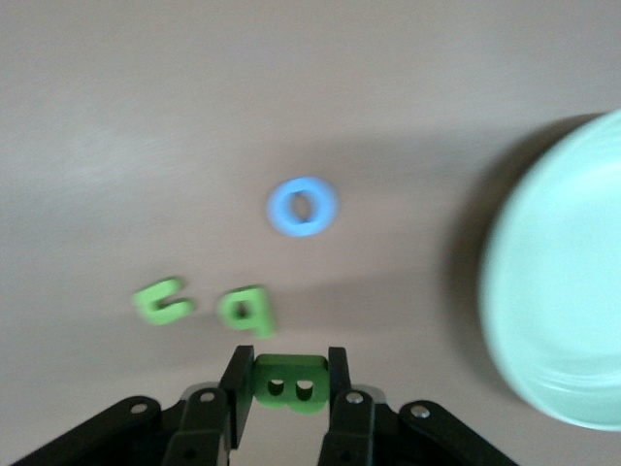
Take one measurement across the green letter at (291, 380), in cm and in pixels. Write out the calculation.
Physical span ~ 2.1 cm
Opposite edges: (291, 354), (291, 409)
Apparent span = 409 - 354 = 55 px
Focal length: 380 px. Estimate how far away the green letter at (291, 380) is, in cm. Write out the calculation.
Distance = focal length * physical span / apparent span = 380 * 2.1 / 55 = 14.5 cm
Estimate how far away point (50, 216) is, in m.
0.21
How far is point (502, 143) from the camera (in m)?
0.22
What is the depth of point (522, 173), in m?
0.23
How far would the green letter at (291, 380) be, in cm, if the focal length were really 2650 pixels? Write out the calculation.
Distance = focal length * physical span / apparent span = 2650 * 2.1 / 55 = 101.2 cm
